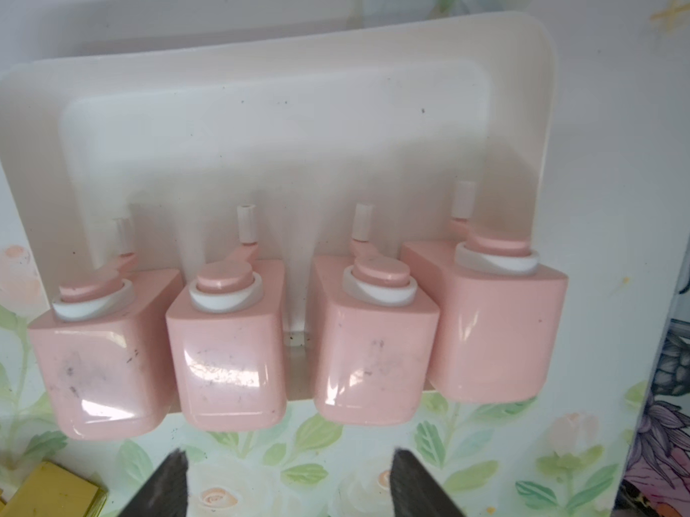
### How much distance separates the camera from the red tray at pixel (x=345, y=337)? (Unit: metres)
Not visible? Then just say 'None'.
None

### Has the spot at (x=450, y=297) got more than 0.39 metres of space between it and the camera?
No.

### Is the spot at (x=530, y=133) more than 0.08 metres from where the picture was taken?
Yes.

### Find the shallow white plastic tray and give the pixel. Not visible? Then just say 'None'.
(x=336, y=65)

